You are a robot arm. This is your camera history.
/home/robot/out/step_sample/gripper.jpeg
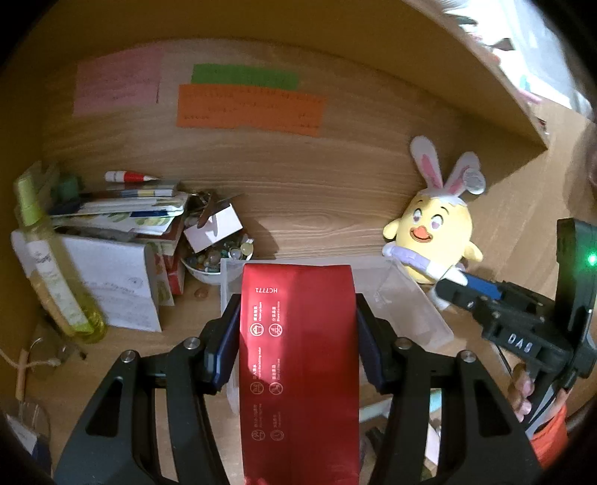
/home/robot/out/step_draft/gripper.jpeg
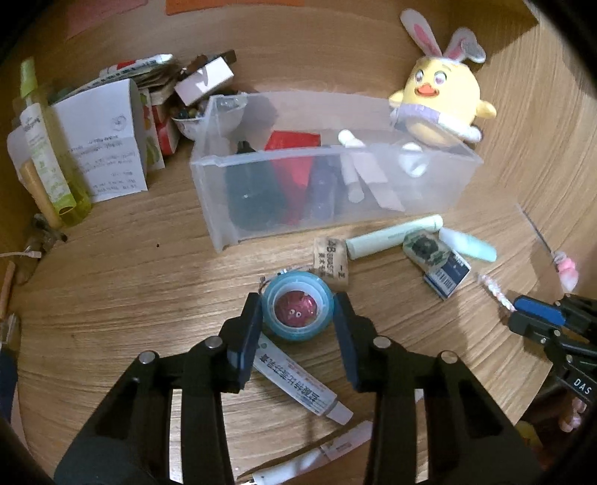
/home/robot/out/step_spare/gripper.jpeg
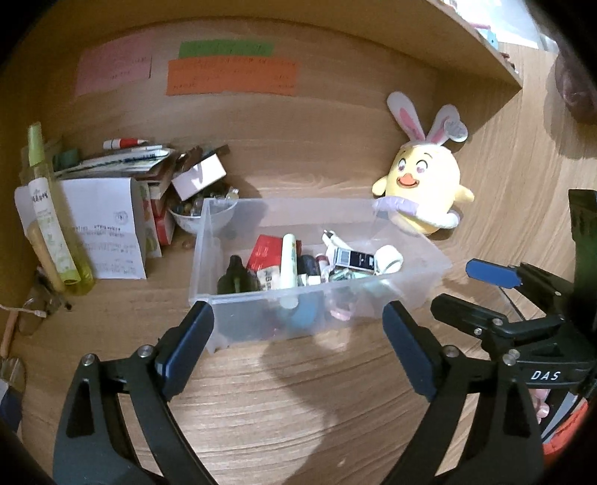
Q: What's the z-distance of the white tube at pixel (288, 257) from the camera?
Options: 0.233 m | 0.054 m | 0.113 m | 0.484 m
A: 0.233 m
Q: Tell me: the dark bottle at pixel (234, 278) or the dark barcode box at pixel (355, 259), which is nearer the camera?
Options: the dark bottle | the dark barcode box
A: the dark bottle
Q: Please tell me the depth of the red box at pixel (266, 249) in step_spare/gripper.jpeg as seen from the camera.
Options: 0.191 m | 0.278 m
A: 0.278 m
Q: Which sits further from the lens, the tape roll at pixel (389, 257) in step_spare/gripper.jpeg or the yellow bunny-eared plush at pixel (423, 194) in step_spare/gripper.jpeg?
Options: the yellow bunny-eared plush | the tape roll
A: the yellow bunny-eared plush
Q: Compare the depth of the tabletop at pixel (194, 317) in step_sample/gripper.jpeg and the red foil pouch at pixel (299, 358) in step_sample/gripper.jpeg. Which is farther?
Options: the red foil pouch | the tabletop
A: the tabletop
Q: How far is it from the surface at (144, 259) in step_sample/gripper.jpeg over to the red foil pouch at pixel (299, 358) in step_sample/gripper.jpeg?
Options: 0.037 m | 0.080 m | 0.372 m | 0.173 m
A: 0.173 m
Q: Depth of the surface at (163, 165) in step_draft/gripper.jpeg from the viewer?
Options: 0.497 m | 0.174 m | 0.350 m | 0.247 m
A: 0.247 m
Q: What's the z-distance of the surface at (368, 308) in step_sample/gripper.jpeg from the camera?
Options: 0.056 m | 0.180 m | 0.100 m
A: 0.100 m
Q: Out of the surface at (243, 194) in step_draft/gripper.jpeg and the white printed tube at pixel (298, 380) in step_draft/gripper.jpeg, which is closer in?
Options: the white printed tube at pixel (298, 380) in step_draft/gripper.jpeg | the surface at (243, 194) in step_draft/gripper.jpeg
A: the white printed tube at pixel (298, 380) in step_draft/gripper.jpeg
